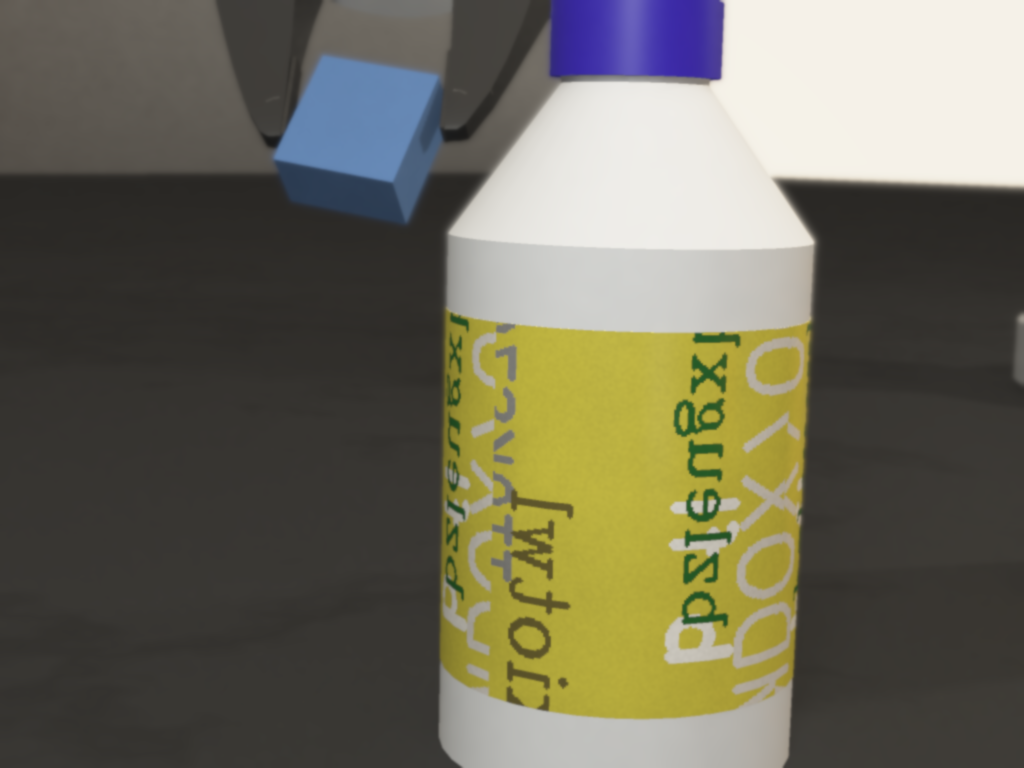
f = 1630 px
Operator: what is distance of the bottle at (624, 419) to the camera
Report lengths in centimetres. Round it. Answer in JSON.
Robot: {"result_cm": 26}
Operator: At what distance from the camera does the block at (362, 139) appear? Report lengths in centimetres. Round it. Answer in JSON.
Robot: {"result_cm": 38}
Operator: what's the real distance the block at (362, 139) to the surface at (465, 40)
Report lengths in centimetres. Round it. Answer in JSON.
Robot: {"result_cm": 4}
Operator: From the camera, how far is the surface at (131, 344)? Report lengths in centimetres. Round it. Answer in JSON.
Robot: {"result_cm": 83}
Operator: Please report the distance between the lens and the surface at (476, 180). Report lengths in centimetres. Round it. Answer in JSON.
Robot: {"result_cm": 411}
